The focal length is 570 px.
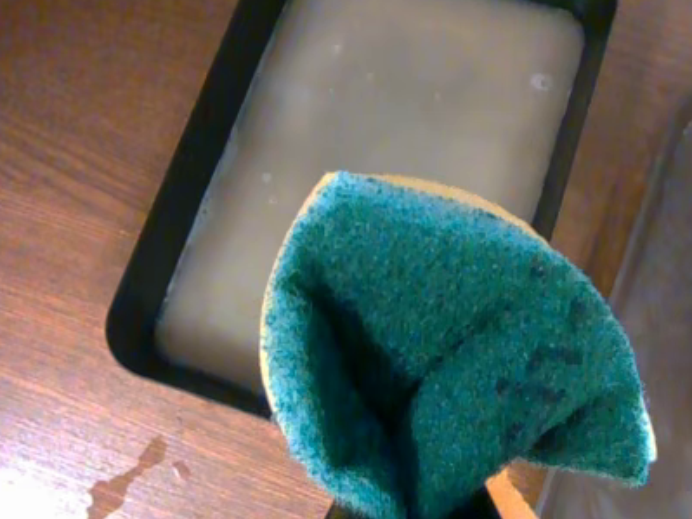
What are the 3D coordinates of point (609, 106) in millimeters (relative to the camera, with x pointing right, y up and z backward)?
(149, 87, -304)

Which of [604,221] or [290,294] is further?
[604,221]

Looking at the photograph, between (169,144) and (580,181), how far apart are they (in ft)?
0.759

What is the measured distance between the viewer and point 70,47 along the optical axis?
360 mm

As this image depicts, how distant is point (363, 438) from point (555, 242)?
0.244m

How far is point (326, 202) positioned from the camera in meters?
0.072

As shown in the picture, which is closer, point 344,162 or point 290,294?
point 290,294

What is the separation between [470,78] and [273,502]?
0.250m

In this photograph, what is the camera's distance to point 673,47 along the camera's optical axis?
307 mm

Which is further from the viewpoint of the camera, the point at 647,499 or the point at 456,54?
the point at 456,54

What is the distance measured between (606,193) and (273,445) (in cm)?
22.1

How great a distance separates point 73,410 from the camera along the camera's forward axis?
1.014ft

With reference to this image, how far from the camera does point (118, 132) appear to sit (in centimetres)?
34.2

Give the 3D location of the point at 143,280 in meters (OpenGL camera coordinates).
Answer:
(-0.097, -0.010, -0.288)

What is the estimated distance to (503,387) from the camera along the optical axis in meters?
0.071

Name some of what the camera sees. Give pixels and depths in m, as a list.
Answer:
- small black tray [184,224]: 0.307 m
- sponge [444,363]: 0.076 m

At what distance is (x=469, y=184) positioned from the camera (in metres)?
0.303

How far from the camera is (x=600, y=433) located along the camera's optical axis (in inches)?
2.89
